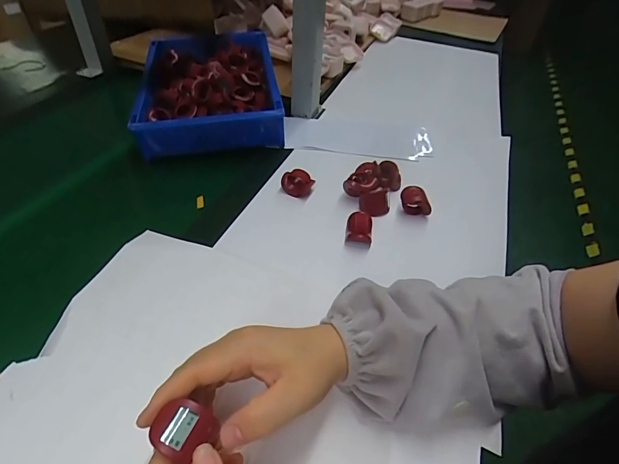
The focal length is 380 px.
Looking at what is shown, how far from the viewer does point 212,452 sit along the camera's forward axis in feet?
0.71

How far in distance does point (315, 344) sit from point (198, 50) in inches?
25.54

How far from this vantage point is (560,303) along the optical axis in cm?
29.5

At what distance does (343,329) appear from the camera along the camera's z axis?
0.935ft

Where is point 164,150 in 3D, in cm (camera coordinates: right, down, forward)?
(-21.1, -11.9, 55.4)

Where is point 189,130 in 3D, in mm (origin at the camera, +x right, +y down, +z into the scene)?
(-167, -140, 528)

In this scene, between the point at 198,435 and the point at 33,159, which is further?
the point at 33,159

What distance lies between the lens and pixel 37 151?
41.03 inches

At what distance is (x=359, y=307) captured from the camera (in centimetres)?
29.4

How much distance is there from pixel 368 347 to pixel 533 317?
5.17 inches

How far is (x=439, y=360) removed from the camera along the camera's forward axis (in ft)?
0.90

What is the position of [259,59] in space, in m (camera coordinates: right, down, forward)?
(-0.089, -0.308, 0.681)

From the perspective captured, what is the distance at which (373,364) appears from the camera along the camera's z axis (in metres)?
0.27

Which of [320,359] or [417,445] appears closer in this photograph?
[320,359]

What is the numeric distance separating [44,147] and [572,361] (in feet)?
3.99

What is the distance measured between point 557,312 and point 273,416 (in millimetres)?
227

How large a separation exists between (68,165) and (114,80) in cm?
35.6

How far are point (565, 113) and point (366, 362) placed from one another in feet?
7.80

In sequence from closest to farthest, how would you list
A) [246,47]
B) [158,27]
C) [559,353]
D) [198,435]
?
[198,435] → [559,353] → [246,47] → [158,27]

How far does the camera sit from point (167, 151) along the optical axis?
55.8cm

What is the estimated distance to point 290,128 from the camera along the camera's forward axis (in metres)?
0.67

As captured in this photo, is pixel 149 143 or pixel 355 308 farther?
pixel 149 143

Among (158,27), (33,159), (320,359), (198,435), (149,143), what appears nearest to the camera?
(198,435)
